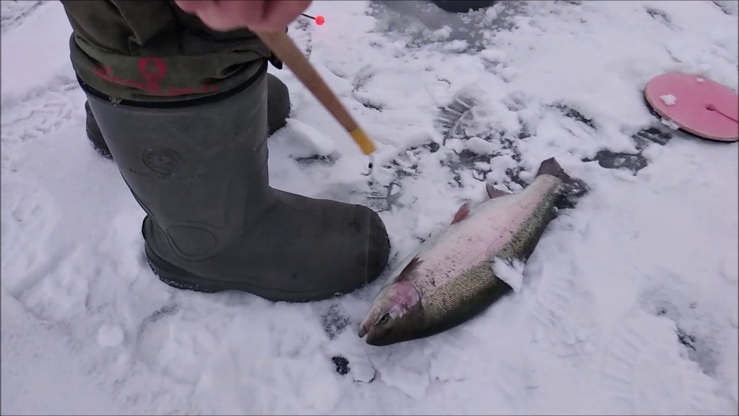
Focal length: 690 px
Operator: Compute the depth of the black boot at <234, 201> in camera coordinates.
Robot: About 86.5 cm.
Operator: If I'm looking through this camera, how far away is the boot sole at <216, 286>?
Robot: About 95.5 cm.
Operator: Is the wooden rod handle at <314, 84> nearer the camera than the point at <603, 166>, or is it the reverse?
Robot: The wooden rod handle at <314, 84>.
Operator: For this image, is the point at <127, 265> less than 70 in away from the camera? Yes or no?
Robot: Yes.
